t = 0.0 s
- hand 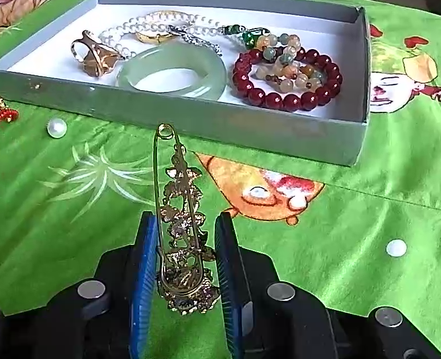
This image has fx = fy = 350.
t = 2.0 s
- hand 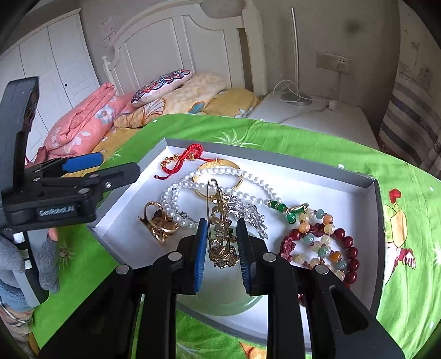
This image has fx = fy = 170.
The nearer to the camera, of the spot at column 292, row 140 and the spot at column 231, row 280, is the spot at column 231, row 280.
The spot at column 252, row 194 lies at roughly 182 millimetres from the camera.
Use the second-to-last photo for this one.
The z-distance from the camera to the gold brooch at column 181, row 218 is 124 millimetres.
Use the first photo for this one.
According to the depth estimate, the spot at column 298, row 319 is 72 millimetres from the camera.
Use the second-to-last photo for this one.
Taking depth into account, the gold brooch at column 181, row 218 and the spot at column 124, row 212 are 65 millimetres apart.
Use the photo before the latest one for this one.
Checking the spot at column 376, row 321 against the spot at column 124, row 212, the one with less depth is the spot at column 376, row 321.
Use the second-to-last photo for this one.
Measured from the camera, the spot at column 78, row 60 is 287 millimetres away.
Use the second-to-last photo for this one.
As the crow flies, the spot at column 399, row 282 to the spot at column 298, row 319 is 96 millimetres.
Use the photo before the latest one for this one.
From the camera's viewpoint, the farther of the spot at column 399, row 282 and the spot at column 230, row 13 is the spot at column 230, row 13.
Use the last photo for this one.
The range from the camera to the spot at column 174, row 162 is 242 millimetres.
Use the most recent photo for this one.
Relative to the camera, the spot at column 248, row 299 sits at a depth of 101 millimetres.
